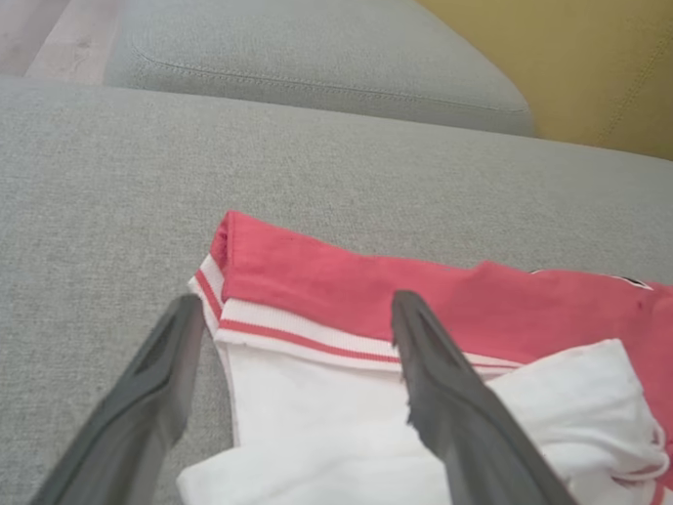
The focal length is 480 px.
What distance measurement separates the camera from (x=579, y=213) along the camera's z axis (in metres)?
0.328

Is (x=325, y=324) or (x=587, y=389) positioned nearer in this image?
(x=587, y=389)

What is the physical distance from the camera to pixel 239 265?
173 millimetres

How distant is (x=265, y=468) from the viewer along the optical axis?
0.410 feet

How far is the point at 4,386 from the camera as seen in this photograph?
146mm

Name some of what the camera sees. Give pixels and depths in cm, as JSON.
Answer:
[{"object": "yellow back cushion", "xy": [607, 11], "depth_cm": 63.1}]

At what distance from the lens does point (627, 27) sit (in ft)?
1.988

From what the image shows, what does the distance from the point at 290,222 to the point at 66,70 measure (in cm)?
120.1

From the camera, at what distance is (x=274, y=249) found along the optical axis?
0.183 metres

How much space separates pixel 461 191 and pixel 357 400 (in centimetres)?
19.2

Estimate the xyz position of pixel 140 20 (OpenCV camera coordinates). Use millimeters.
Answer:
(-238, -283, 561)

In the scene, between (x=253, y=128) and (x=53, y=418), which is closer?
(x=53, y=418)

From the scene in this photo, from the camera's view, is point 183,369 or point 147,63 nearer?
point 183,369

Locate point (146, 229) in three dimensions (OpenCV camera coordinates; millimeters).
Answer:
(-90, -11, 217)

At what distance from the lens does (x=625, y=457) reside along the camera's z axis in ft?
0.466

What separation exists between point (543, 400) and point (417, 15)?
804 mm

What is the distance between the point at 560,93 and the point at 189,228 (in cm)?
64.3

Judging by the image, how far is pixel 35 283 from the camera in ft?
0.588
